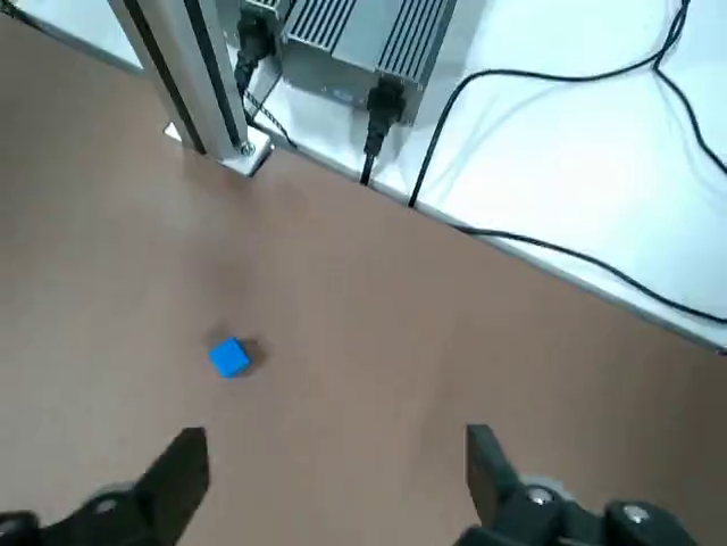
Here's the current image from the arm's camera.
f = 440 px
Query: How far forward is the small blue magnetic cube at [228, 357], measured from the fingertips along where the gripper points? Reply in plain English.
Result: The forward distance from the fingertips along the gripper's axis to the small blue magnetic cube at [228, 357] is 14.6 centimeters.
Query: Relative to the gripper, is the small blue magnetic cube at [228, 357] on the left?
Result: yes
